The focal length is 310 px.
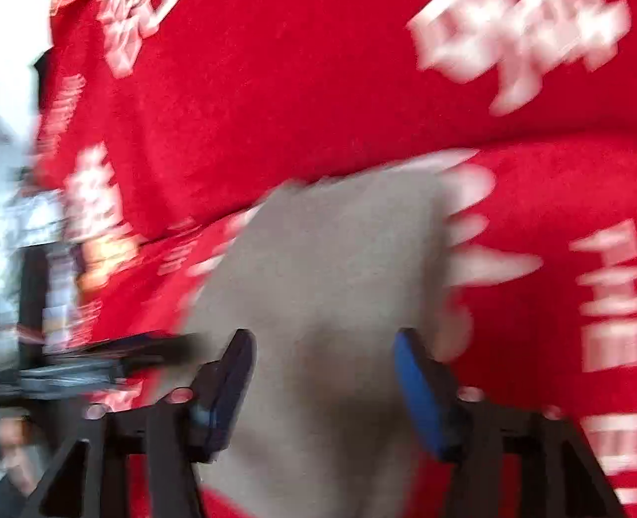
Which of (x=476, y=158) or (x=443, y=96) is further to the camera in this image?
(x=476, y=158)

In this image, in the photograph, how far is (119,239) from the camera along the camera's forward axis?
68.1 cm

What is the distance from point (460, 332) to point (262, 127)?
0.27 m

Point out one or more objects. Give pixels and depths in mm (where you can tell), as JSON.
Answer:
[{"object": "grey cloth", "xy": [331, 267]}, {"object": "red fabric", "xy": [306, 68], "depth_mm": 236}]

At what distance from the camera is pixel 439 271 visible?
184 millimetres

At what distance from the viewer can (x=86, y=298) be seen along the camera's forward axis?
0.69m

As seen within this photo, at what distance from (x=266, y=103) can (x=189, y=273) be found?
27.9cm

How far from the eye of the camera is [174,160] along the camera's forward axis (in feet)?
1.32

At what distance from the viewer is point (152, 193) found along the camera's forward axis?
1.629 ft

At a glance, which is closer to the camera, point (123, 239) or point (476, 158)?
point (476, 158)

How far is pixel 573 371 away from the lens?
0.10m

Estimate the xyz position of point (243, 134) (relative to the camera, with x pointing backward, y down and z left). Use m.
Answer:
(-0.318, -0.141, 0.085)

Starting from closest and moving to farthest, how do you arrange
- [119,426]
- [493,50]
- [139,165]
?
[119,426] < [493,50] < [139,165]

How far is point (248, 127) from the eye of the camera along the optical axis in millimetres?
308

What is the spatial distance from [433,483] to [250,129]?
0.34m

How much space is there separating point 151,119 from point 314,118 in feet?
0.89

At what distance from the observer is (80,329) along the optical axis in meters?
0.62

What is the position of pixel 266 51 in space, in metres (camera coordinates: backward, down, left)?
(-0.238, -0.196, 0.050)
